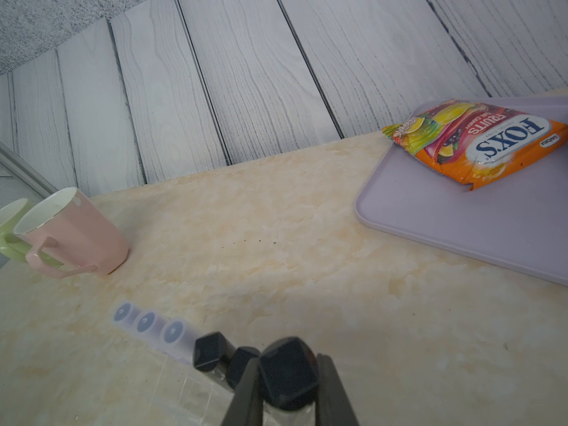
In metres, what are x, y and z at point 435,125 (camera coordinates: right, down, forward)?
(0.182, -0.097, 0.294)

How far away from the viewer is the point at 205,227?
35.5 cm

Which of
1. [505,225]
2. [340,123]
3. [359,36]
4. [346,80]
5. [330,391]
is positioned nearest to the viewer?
[330,391]

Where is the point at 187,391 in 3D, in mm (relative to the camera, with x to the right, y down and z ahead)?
(-87, 150, 207)

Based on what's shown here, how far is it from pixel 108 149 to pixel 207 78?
0.275 metres

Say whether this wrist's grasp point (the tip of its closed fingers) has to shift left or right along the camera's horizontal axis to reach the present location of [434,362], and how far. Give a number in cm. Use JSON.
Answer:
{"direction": "right", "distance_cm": 10.9}

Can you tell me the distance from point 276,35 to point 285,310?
1.177 feet

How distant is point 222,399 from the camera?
194mm

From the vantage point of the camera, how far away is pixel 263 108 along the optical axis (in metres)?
0.419

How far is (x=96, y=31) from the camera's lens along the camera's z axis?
408mm

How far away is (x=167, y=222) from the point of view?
395 millimetres

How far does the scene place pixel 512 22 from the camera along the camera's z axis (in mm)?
310

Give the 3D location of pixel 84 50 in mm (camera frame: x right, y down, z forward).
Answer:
(-342, -258, 424)

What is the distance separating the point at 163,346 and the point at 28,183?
0.689 m

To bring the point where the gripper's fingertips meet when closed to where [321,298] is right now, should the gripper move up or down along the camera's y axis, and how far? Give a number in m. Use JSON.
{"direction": "down", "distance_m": 0.022}

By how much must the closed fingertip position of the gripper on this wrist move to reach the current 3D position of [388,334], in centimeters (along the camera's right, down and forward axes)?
(8.4, 3.6, 9.8)

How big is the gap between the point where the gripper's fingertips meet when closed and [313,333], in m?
0.126

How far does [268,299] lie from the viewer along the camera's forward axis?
0.244 metres

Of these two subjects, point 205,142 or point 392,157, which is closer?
point 392,157

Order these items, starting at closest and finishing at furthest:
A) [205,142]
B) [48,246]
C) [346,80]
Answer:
[48,246] → [346,80] → [205,142]

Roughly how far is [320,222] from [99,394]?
0.941 feet

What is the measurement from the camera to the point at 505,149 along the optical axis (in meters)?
0.233

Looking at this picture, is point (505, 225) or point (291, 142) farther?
point (291, 142)

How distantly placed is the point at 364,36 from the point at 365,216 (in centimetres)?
24.6

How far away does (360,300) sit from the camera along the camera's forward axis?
0.214 meters

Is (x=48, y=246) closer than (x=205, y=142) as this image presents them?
Yes

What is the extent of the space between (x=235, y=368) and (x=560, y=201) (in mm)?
297
